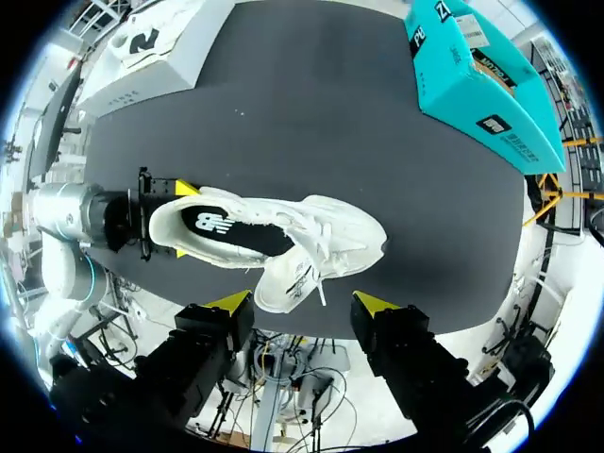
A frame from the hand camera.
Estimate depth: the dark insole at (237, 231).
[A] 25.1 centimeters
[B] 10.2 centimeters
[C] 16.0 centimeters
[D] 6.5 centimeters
A
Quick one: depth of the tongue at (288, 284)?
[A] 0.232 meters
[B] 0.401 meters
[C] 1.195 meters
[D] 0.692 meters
A
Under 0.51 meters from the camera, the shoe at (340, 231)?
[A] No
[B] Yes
B
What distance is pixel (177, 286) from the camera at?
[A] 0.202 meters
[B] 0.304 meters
B
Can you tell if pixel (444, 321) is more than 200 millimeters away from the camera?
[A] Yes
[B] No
A
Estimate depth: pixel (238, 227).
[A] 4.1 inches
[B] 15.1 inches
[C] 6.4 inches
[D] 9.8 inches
D
